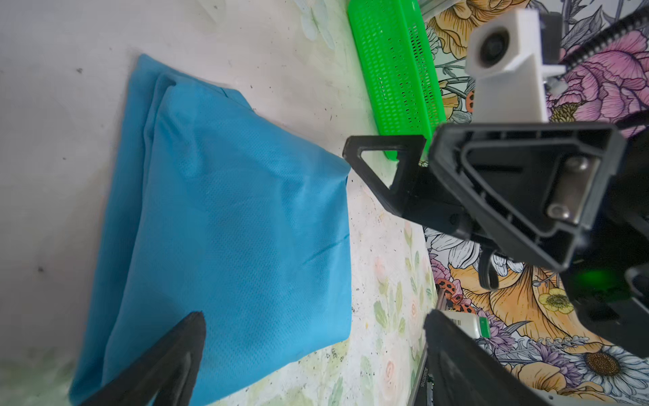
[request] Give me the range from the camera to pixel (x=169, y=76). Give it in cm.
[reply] The depth is 15.1 cm.
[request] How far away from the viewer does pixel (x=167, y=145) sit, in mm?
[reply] I'd say 138 mm.
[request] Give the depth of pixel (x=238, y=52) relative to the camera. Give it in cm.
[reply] Depth: 21.2 cm.
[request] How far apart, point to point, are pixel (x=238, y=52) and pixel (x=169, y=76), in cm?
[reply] Somewhere around 8.2 cm.
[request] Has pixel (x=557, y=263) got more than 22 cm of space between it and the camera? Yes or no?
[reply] No.
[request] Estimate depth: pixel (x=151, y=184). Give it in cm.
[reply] Maybe 12.6 cm.
